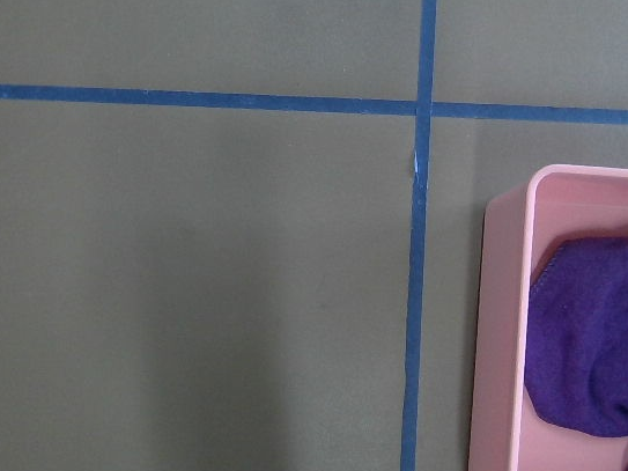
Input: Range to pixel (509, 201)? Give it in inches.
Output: 11.8 in.
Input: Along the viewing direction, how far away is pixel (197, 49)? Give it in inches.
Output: 14.5 in.
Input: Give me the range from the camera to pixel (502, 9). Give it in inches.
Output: 14.3 in.
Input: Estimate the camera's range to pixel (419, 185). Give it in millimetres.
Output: 366 mm.
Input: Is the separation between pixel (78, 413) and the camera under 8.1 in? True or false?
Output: False.
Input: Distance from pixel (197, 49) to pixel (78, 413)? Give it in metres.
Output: 0.266 m.
